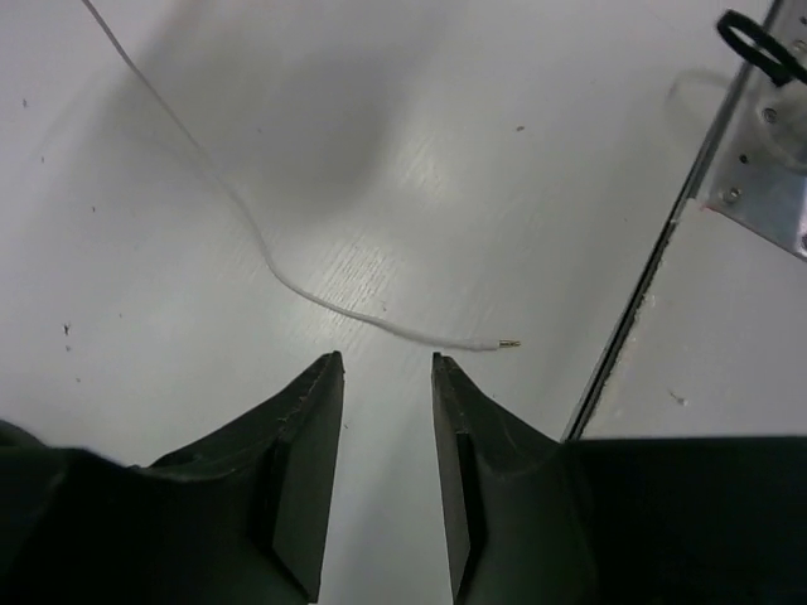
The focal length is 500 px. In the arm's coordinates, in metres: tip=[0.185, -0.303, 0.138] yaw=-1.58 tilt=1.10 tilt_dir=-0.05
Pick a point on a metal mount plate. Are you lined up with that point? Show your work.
Metal mount plate: at (763, 139)
Going straight down, the gripper lands at: (375, 389)
Offset right in the picture: about 0.251 m
Offset up in the picture: about 0.159 m
Picture right, in the arm's axes = (cos(yaw), sin(yaw)) = (cos(-1.58), sin(-1.58)) = (-0.009, -1.000)
Picture up, in the arm's axes = (-sin(yaw), cos(yaw)) = (1.000, -0.009)
Move = offset right * picture right + offset up * picture up = 0.251 * (-0.009, -1.000) + 0.159 * (1.000, -0.009) = (0.157, -0.252) m
New position = tip + move = (0.185, -0.303) + (0.157, -0.252) = (0.342, -0.555) m
Distance to move = sqrt(0.157^2 + (-0.252)^2) = 0.297 m
Lined up (within 0.02 m)? 0.297 >= 0.02, so no
